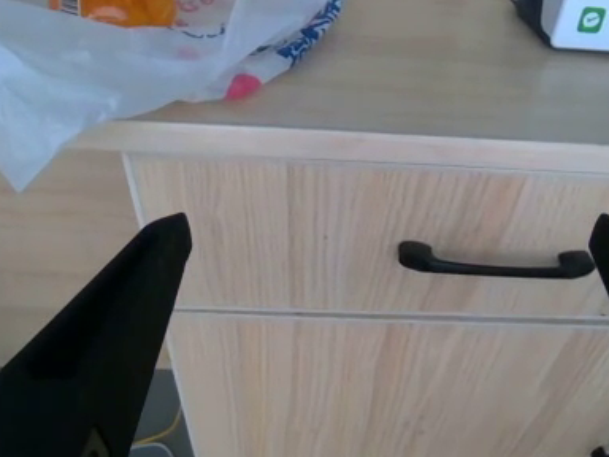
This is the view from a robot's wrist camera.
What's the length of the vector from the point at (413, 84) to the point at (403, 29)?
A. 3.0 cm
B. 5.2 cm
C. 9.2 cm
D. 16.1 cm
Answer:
C
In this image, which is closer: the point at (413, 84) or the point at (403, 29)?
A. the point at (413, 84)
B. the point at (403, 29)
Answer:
A
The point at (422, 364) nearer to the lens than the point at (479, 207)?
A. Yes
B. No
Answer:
B
